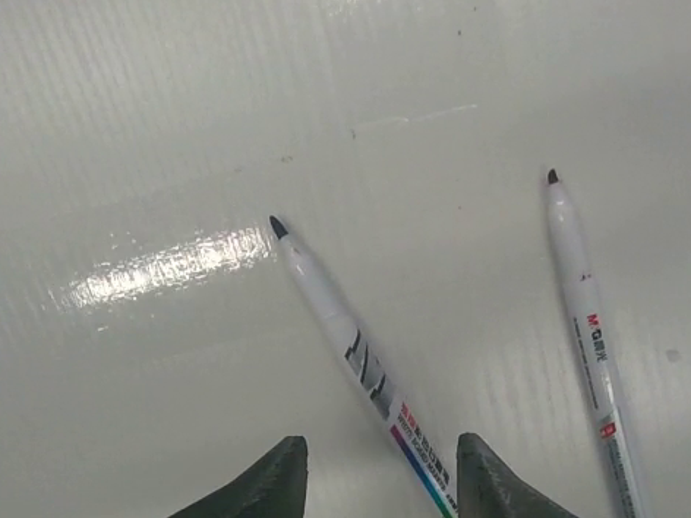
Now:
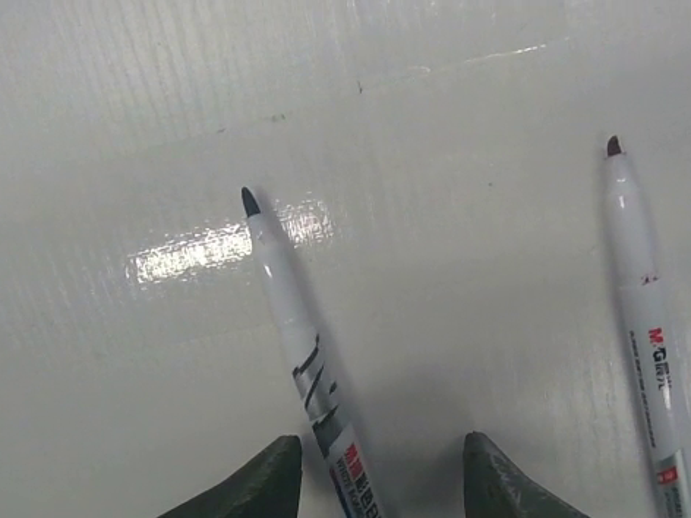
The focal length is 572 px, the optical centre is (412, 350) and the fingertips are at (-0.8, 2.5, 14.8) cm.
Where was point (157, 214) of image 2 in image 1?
[187, 239]
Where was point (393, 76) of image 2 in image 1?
[379, 126]
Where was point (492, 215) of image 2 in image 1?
[463, 232]
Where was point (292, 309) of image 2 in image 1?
[331, 305]
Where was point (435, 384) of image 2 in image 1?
[432, 368]
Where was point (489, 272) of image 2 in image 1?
[464, 276]
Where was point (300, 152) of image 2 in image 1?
[309, 186]
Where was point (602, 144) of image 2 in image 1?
[543, 174]
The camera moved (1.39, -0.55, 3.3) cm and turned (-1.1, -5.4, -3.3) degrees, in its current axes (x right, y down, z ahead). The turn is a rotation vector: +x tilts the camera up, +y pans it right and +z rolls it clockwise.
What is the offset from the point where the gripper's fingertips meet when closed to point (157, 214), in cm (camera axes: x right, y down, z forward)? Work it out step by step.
Match in image 1: (187, 239)
Lens distortion: small
With the camera's turn undone = (187, 239) rotated by (1.1, 5.4, 3.3) degrees = (253, 220)
Disparity in x = 253 - 157 = 96 px
Pixels from centre = 253 - 412 = -159 px
Depth = (focal length · move right - pixels from centre · move ahead) / disparity = (572 · 1.39 - (-159) · 3.3) / 96 = (795.08 - (-524.7)) / 96 = 1319.78 / 96 = 13.7 cm
Right of the camera = (x - centre x) · depth / focal length = (157 - 412) · 13.7 / 572 = -6.1 cm
Down from the camera = (y - centre y) · depth / focal length = (214 - 350) · 13.7 / 572 = -3.3 cm
From the fingertips = (right, down, depth) - fingertips = (-6.1, -3.3, 13.7) - (-0.8, 2.5, 14.8) = (-5.3, -5.8, -1.1) cm
Between the fingers? no
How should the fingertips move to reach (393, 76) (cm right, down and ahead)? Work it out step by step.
Match in image 1: (379, 126)
Lens distortion: small
With the camera's turn undone = (379, 126) rotated by (1.1, 5.4, 3.3) degrees = (446, 113)
Disparity in x = 446 - 393 = 53 px
Pixels from centre = 446 - 412 = 34 px
Depth = (focal length · move right - pixels from centre · move ahead) / disparity = (572 · 1.39 - 34 · 3.3) / 53 = (795.08 - 112.2) / 53 = 682.88 / 53 = 12.9 cm
Right of the camera = (x - centre x) · depth / focal length = (393 - 412) · 12.9 / 572 = -0.4 cm
Down from the camera = (y - centre y) · depth / focal length = (76 - 350) · 12.9 / 572 = -6.2 cm
From the fingertips = (right, down, depth) - fingertips = (-0.4, -6.2, 12.9) - (-0.8, 2.5, 14.8) = (0.4, -8.7, -1.9) cm
Between the fingers? no
